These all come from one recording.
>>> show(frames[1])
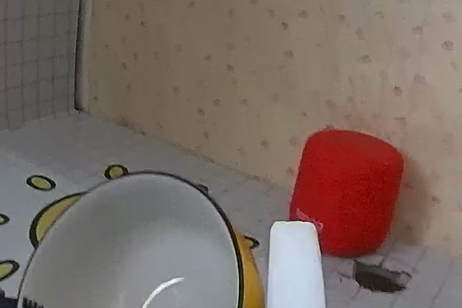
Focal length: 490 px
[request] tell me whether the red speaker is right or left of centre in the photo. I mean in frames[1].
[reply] right
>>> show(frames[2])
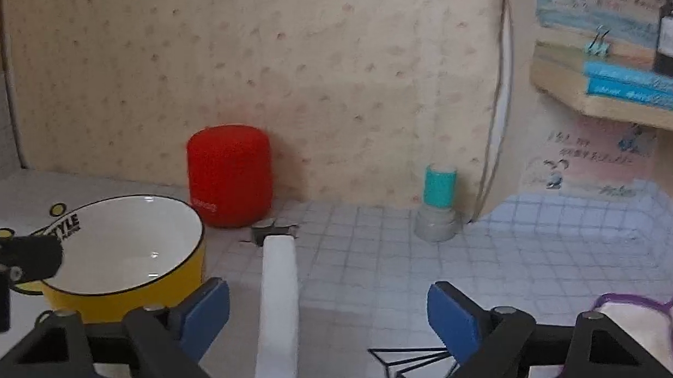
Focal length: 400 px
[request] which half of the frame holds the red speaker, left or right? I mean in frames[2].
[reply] left
